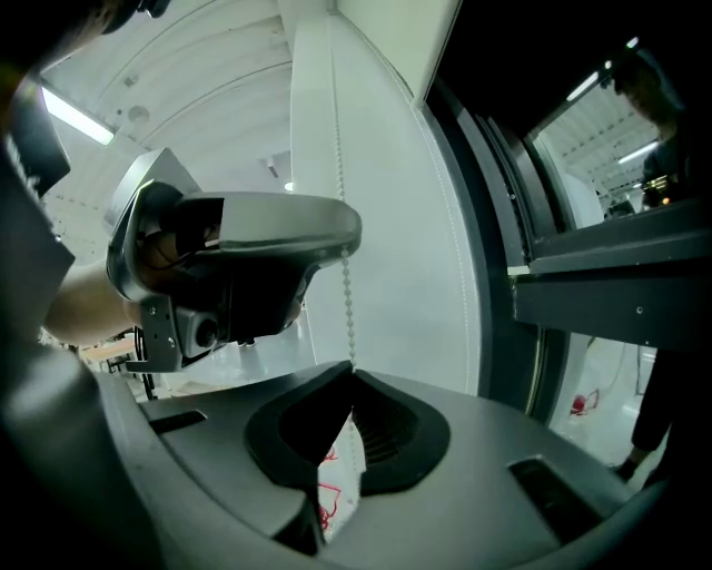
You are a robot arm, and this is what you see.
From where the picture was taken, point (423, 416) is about 5.4 cm away.
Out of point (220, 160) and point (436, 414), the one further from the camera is point (220, 160).
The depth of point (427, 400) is 6.5 cm.
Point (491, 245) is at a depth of 19.3 cm.
